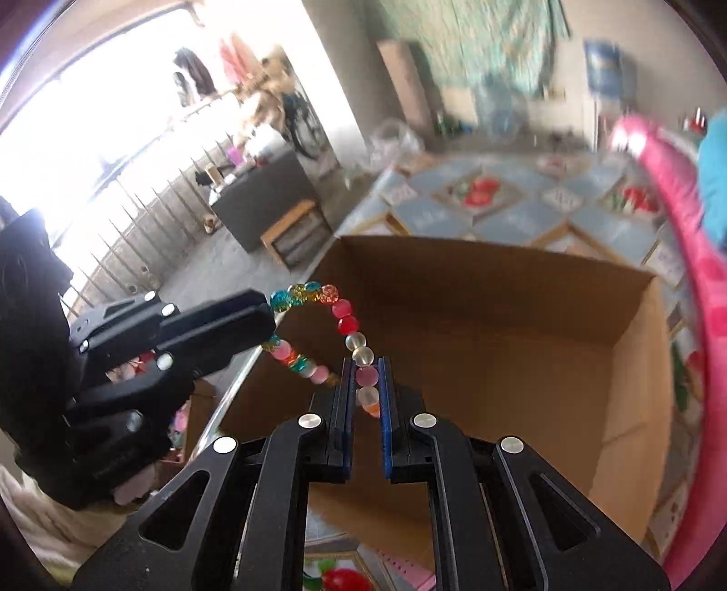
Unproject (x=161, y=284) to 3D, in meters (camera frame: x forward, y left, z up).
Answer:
(1.880, 1.786, 0.126)

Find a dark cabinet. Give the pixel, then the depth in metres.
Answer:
(268, 214), 1.451 metres

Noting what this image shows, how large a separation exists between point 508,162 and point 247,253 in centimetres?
150.5

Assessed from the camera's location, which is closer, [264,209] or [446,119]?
[264,209]

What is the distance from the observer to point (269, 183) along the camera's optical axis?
1343 mm

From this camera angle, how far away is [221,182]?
4.338 feet

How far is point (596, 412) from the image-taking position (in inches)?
6.26

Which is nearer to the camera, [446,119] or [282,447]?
[282,447]

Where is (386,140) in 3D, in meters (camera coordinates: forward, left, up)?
(1.601, -0.098, 1.029)

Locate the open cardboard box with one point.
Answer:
(500, 346)

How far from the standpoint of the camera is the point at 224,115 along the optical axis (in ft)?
5.748

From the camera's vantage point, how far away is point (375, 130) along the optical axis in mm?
1669

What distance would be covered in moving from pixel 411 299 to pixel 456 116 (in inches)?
79.66

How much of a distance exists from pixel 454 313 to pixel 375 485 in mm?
176

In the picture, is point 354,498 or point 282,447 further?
point 354,498

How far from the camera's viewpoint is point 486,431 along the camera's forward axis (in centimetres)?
18.9

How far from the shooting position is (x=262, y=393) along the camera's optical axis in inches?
7.51

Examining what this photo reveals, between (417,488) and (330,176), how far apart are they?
201.4cm

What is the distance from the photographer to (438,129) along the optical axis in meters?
1.732
